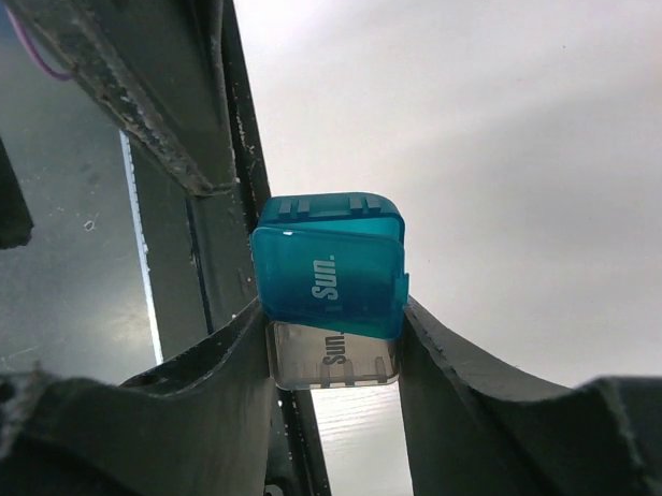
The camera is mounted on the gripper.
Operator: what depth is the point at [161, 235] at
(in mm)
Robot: 430 mm
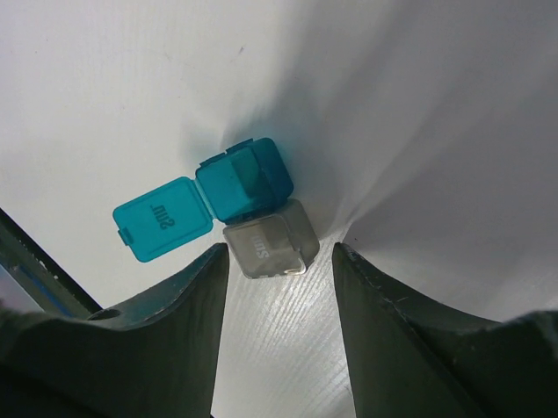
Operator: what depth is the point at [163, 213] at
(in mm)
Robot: 156 mm
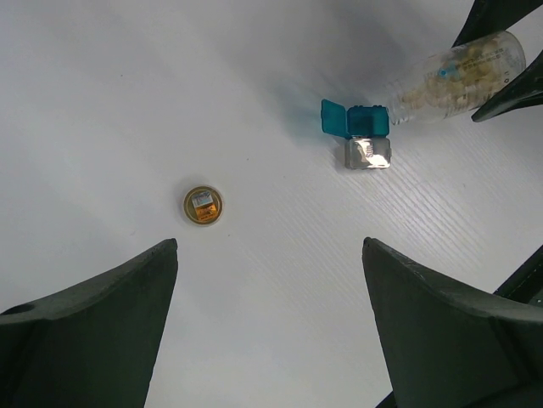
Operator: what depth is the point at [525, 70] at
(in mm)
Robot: 214 mm
